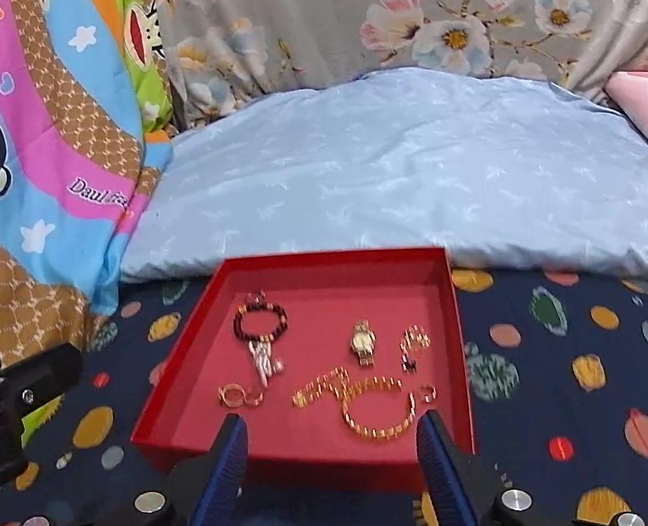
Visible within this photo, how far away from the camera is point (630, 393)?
0.890 feet

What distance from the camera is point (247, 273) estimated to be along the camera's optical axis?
456 millimetres

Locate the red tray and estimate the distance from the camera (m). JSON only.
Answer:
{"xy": [452, 302], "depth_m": 0.340}

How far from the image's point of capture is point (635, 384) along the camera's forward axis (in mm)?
278

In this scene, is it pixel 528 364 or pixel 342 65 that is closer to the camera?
pixel 528 364

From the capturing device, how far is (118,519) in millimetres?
62

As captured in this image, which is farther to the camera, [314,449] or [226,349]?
[226,349]

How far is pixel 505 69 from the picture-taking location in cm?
99.8

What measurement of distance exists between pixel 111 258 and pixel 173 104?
697mm

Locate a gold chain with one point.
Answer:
(364,399)

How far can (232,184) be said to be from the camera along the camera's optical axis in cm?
65.1

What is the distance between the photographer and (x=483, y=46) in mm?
964

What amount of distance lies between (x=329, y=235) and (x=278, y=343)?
15.3 centimetres

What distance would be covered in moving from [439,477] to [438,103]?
0.98 metres

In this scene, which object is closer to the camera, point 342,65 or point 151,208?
point 151,208

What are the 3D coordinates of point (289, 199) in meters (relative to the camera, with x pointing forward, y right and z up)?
(0.577, -0.049, 0.091)

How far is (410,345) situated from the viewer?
0.36m

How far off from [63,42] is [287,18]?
1.989 ft

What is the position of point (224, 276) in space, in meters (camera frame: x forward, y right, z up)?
(0.444, -0.111, -0.013)
